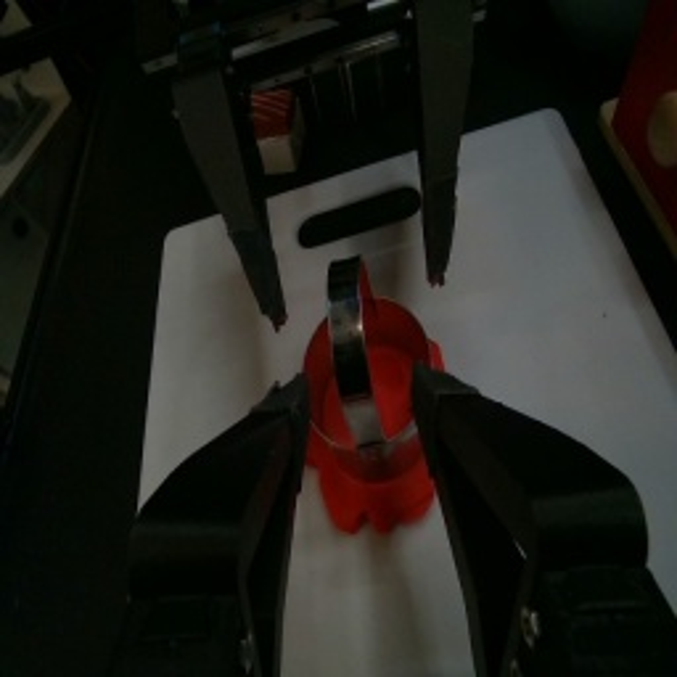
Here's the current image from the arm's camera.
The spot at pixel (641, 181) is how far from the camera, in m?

0.229 metres

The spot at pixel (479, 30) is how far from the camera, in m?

0.342 metres

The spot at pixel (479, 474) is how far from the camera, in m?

0.092 metres

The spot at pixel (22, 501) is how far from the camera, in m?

0.247 metres

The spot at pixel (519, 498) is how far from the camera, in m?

0.074 metres

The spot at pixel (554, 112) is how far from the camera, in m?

0.281 metres

